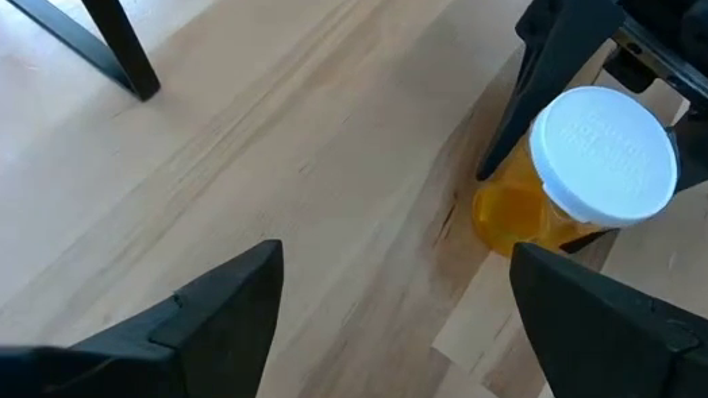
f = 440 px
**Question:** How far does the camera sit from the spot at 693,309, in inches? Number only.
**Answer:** 7.3

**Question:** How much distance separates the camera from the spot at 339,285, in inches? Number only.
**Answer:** 6.9

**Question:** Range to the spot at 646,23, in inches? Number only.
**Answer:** 6.1

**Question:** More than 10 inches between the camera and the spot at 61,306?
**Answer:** no

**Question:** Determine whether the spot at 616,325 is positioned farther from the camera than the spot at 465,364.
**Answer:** no

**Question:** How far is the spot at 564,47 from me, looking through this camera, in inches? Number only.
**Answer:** 5.8

